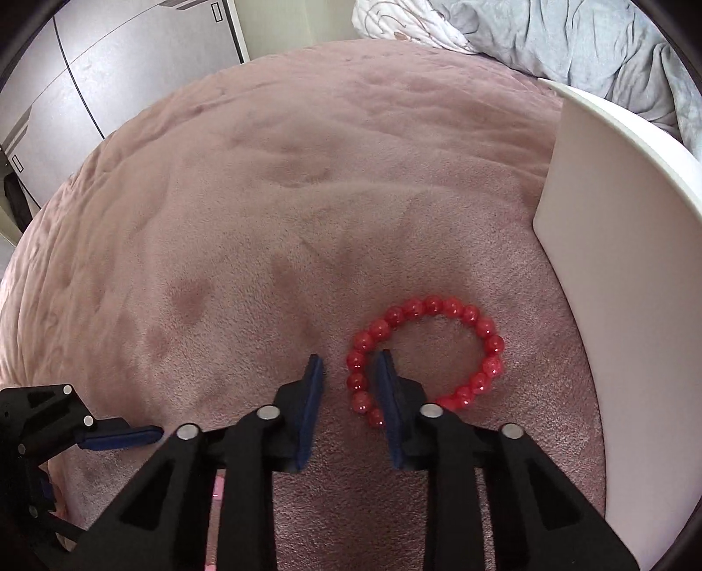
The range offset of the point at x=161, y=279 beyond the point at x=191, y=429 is 3 inches.
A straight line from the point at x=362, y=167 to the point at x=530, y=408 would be 8 inches long.
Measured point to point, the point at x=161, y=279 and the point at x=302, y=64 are 17 inches apart.
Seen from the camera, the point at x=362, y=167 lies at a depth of 8 inches.
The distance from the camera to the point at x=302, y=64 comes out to 14 inches.
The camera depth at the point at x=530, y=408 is 4 inches.
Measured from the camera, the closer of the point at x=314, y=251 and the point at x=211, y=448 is the point at x=211, y=448.
